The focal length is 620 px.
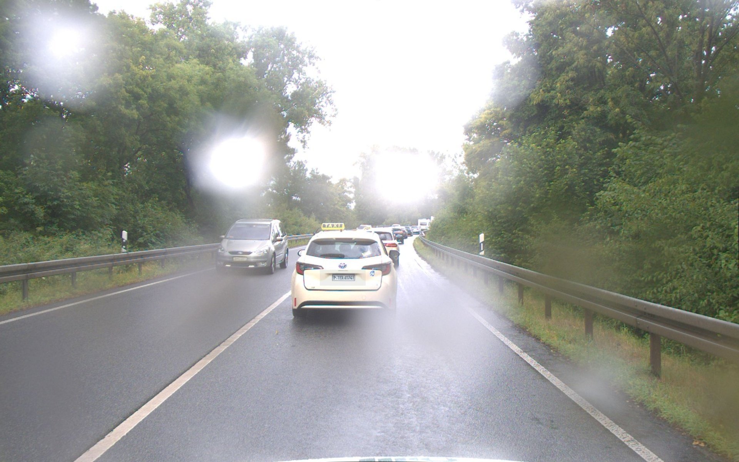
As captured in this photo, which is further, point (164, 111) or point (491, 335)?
point (164, 111)

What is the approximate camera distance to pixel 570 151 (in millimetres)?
17652

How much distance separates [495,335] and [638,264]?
11.4ft

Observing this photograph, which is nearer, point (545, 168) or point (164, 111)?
point (545, 168)

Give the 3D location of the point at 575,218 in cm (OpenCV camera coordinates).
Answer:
(572, -25, 1775)

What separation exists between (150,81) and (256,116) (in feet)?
34.0

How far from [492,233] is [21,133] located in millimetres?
15387

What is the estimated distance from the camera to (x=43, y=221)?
62.9 feet

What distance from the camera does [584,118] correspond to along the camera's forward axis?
20.4 metres

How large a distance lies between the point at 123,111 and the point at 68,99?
1783 millimetres

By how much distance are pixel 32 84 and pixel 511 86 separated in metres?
15.6

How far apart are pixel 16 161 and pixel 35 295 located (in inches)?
348

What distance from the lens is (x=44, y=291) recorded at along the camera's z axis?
46.6 ft

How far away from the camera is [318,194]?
79.4 meters

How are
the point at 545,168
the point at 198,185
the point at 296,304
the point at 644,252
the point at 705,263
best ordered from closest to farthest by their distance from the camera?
1. the point at 705,263
2. the point at 296,304
3. the point at 644,252
4. the point at 545,168
5. the point at 198,185

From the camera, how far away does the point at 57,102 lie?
2040 centimetres

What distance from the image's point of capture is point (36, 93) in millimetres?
24061

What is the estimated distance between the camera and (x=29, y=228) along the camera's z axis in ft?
64.2

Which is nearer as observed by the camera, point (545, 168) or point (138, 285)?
point (138, 285)

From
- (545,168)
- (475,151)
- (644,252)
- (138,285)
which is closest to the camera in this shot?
(644,252)

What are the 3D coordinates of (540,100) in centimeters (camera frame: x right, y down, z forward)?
(471, -346, 1781)

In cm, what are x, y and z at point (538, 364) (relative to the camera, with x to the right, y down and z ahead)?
(187, 150, 713)

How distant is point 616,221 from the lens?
12694 millimetres
